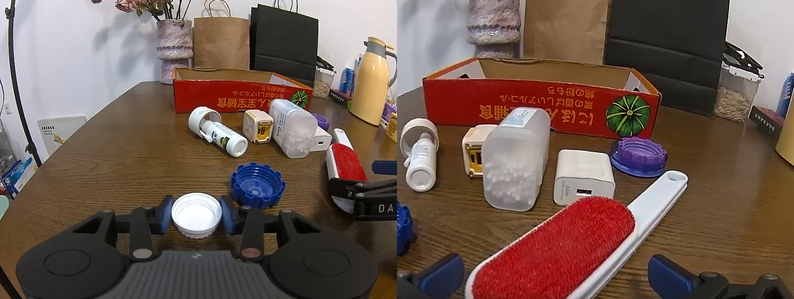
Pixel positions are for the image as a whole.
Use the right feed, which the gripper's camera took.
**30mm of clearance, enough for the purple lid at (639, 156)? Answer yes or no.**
No.

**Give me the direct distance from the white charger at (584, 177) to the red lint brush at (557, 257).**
Approx. 93mm.

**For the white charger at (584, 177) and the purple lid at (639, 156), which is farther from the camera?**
The purple lid.

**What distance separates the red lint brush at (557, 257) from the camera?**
Approx. 154mm.

